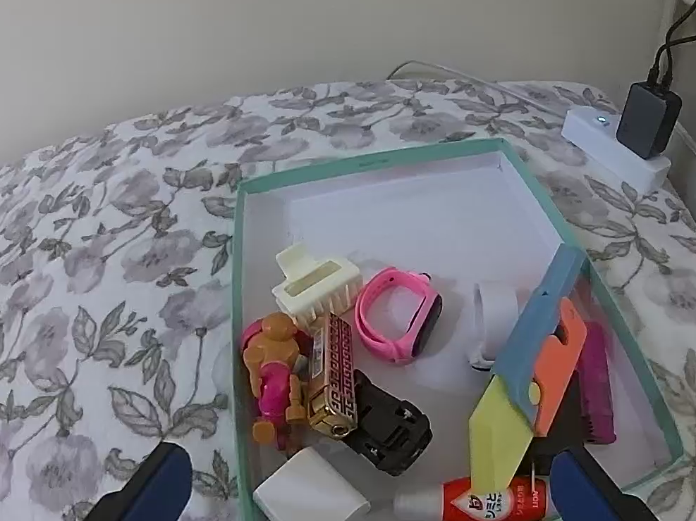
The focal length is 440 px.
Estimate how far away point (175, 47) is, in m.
0.47
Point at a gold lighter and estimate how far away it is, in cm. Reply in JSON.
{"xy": [330, 390], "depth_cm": 20.9}
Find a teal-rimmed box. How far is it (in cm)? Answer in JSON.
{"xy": [424, 155], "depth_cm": 34.9}
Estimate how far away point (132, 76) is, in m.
0.49
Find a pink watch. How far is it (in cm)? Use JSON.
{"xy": [404, 349], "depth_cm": 24.7}
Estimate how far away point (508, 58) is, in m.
0.48
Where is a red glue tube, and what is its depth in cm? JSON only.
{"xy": [522, 505], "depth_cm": 18.8}
